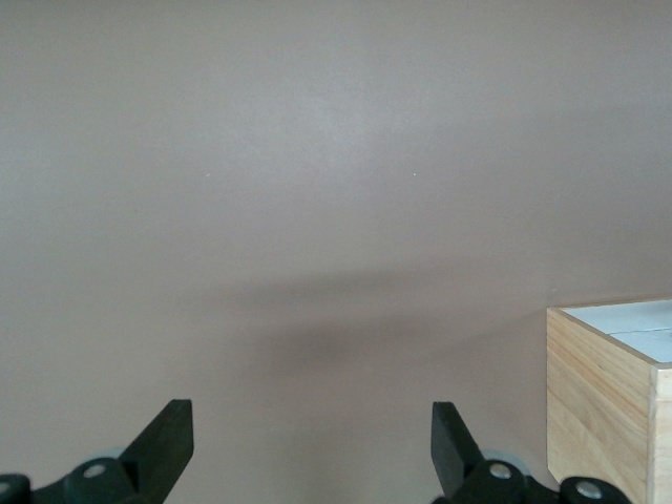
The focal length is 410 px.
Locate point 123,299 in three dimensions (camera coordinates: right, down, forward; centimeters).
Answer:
(-30.3, 6.1, 56.7)

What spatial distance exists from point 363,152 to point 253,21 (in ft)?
0.698

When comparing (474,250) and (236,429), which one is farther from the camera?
(236,429)

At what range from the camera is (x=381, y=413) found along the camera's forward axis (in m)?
0.599

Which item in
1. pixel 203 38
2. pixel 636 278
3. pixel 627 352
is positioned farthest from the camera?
pixel 636 278

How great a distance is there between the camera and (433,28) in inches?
20.04

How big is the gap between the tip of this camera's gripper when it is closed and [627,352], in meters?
0.398

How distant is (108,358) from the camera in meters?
0.582

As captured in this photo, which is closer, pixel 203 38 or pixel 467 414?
pixel 203 38

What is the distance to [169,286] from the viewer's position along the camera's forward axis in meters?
0.564

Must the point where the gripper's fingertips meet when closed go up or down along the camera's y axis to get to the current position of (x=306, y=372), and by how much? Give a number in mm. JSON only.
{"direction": "down", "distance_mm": 105}

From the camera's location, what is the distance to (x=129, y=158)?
1.749 ft

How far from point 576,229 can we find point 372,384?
0.360m

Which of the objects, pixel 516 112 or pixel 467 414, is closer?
pixel 516 112

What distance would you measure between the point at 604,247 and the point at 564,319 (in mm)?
123

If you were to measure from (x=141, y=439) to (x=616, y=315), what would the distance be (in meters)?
0.582

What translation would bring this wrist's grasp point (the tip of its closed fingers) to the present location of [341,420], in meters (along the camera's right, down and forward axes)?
(0.014, 0.180, 0.436)

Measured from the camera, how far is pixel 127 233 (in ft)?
1.808

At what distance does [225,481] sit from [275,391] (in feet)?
0.561

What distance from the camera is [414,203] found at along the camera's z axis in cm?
54.8

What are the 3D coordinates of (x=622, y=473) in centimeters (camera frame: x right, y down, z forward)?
(30.6, 23.4, 43.6)

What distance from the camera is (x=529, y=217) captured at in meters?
0.553

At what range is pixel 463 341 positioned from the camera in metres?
0.581

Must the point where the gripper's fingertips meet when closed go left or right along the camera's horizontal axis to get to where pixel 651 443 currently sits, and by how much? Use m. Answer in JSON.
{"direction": "right", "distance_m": 0.312}

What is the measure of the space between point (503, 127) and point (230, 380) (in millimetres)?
514

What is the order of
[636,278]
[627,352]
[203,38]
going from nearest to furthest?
[627,352] → [203,38] → [636,278]

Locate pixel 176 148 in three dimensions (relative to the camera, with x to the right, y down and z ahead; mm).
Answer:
(-213, -142, 532)
